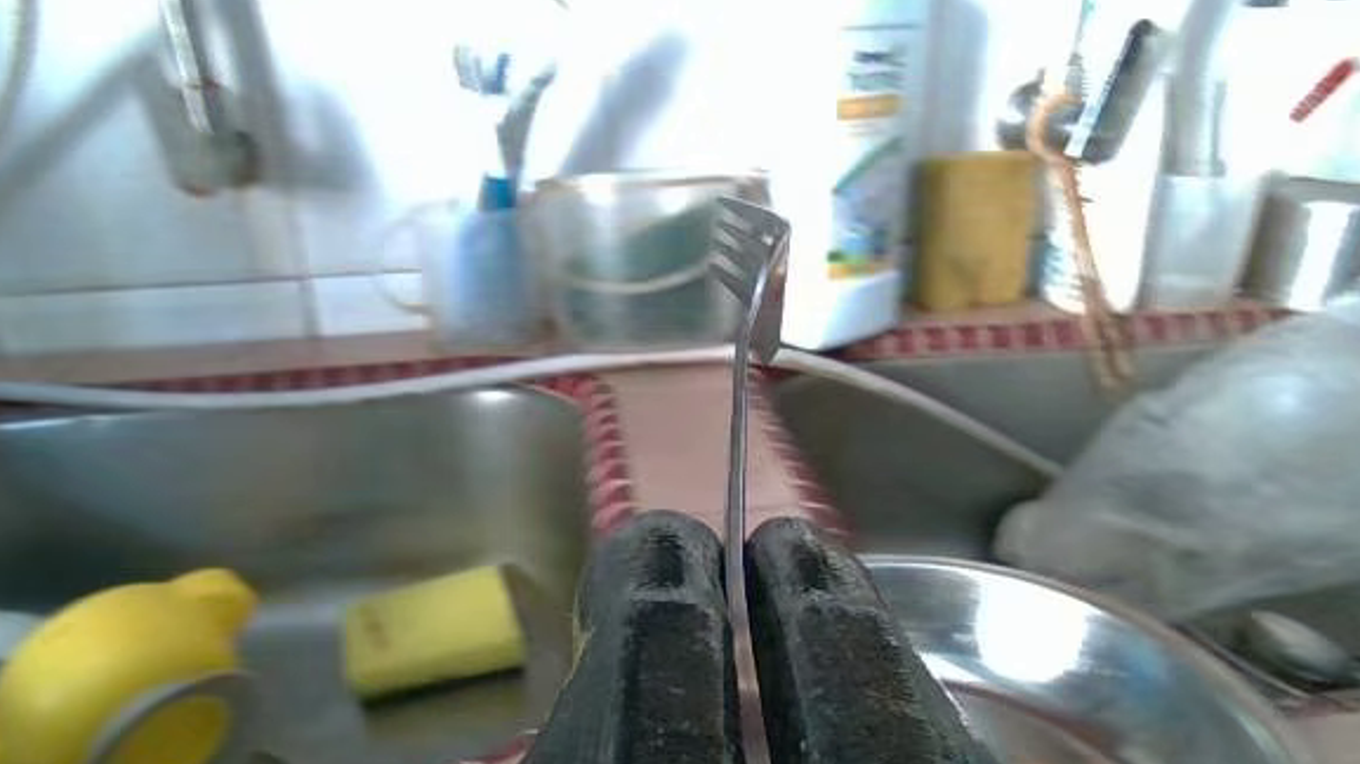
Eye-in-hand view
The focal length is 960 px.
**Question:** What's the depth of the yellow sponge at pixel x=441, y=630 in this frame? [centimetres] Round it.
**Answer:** Approx. 53cm

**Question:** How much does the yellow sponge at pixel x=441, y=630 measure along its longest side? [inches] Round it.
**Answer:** Approx. 4in

